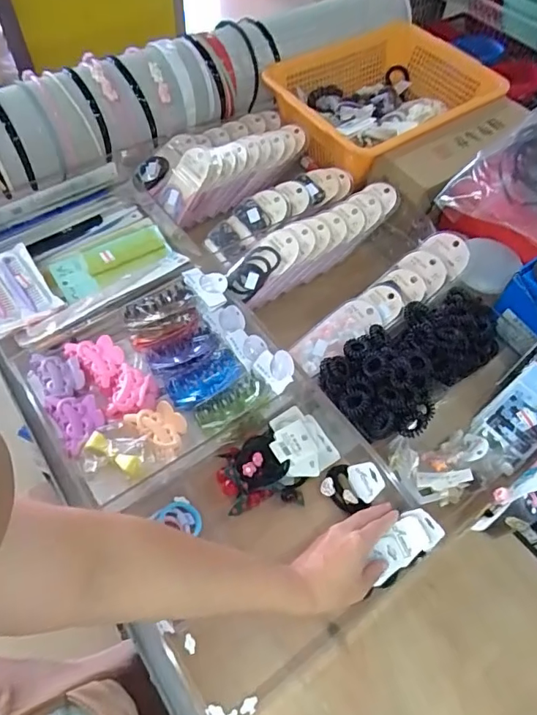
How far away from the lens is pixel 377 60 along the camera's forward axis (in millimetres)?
936

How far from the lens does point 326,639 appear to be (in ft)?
1.64

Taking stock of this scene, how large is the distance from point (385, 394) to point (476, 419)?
16.1 cm

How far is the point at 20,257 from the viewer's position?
2.278ft

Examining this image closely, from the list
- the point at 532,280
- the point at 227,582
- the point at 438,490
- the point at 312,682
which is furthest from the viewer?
the point at 532,280

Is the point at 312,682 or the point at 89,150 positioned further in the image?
the point at 89,150

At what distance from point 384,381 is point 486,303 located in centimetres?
22.3

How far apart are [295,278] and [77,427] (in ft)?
1.21

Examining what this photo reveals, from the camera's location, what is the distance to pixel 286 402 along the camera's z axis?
2.074 ft

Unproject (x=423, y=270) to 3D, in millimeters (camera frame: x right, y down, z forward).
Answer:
(219, -123, 690)

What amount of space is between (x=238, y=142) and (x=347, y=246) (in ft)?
0.83

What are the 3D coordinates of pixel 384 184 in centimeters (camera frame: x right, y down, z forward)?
(18.1, -27.0, 76.4)

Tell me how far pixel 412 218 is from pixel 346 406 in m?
0.38

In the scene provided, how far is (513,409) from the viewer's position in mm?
615

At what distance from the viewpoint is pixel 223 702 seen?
0.47 m

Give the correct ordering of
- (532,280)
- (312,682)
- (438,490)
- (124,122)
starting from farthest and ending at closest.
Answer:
(124,122)
(532,280)
(438,490)
(312,682)

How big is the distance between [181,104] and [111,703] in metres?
0.79

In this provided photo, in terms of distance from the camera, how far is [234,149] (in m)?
0.79

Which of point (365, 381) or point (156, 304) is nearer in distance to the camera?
point (365, 381)

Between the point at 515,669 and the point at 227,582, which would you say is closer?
the point at 227,582

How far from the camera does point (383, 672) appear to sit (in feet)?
1.63

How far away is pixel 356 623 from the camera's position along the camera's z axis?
50.7cm

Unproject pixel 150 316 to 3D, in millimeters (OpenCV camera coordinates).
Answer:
(-157, -55, 649)
